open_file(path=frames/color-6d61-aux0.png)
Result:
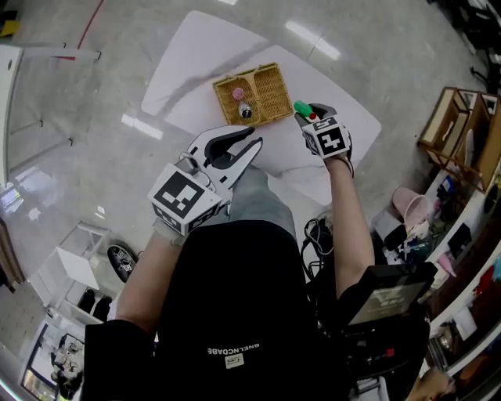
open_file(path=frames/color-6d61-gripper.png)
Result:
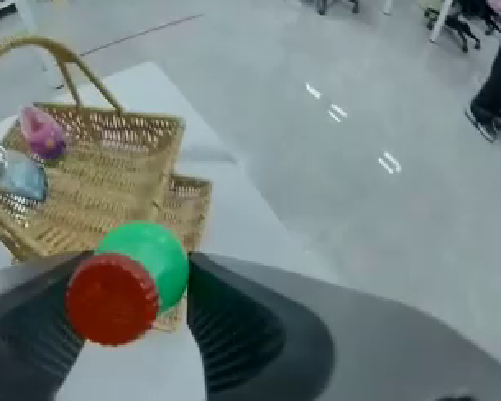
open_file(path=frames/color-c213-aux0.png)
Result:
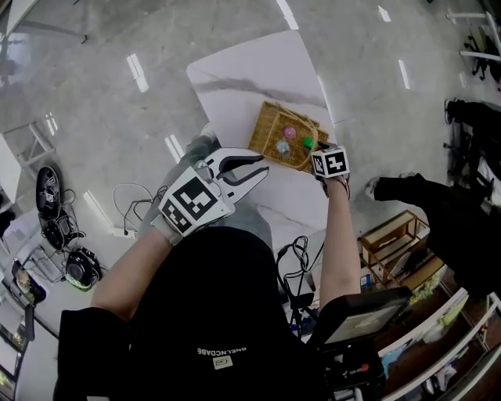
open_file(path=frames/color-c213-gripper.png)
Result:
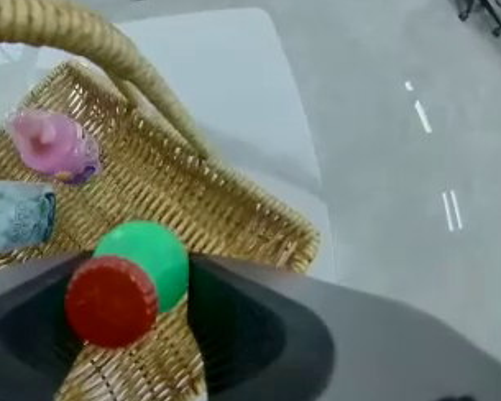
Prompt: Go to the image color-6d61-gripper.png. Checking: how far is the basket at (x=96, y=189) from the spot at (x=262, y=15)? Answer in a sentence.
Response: Going straight from the basket at (x=96, y=189) to the spot at (x=262, y=15) covers 1.97 m.

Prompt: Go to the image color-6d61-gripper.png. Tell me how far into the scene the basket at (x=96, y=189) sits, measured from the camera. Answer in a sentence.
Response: From the lens, the basket at (x=96, y=189) is about 0.20 m away.

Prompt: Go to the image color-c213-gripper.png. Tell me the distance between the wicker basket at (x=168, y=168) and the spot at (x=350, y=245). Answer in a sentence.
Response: Measured in 3D, the distance from the wicker basket at (x=168, y=168) to the spot at (x=350, y=245) is 0.82 m.

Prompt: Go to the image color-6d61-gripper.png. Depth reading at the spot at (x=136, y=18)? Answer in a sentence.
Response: Seen from the camera, the spot at (x=136, y=18) lies at a depth of 1.41 m.

